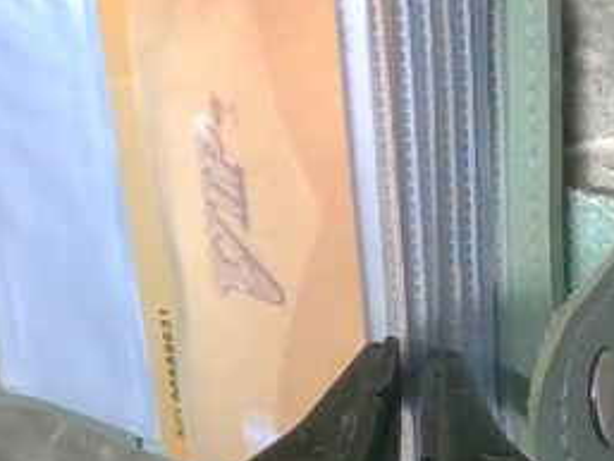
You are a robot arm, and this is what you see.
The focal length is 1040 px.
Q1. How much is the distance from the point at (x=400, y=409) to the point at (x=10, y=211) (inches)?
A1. My estimate is 4.8in.

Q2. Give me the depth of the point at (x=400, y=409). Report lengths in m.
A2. Depth: 0.132m.

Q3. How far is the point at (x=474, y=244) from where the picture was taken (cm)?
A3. It's roughly 14.5cm from the lens.

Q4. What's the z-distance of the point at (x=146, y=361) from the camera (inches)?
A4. Looks like 8.0in.

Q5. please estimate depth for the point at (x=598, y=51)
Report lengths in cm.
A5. 13.4cm from the camera.

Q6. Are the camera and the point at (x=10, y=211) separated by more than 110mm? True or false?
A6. true

